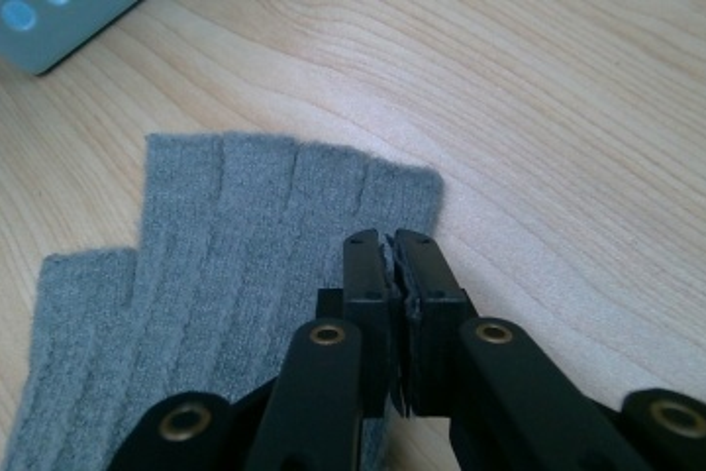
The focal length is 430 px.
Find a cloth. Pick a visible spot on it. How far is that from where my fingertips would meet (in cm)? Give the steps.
Where the fingertips would meet: pixel (384, 260), depth: about 11.2 cm
Cloth: pixel (167, 318), depth: about 12.1 cm
Forward = object depth - fingertip depth = 12.1 - 11.2 = 0.9 cm
Right of the fingertips: about -6.1 cm
Down from the fingertips: about 1.7 cm
Straight-line distance = sqrt(forward^2 + right^2 + down^2) = sqrt(0.9^2 + (-6.1)^2 + 1.7^2) = 6.4 cm
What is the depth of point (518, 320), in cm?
11.5
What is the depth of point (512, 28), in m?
0.149
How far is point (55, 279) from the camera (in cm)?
12.9
